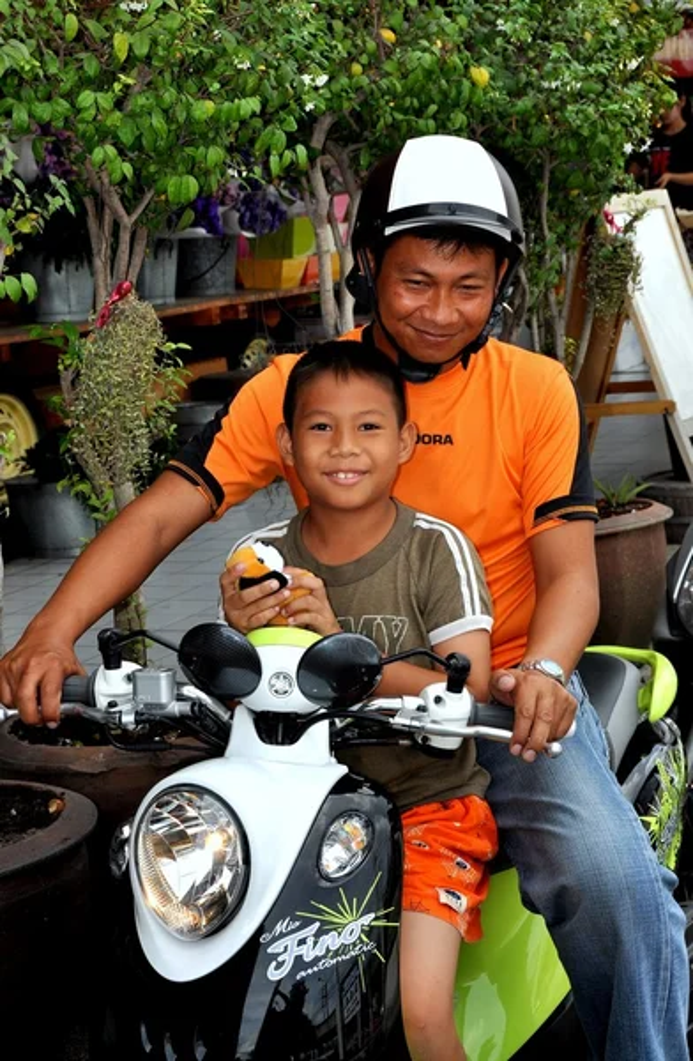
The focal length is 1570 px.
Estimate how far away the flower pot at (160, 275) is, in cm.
879.7
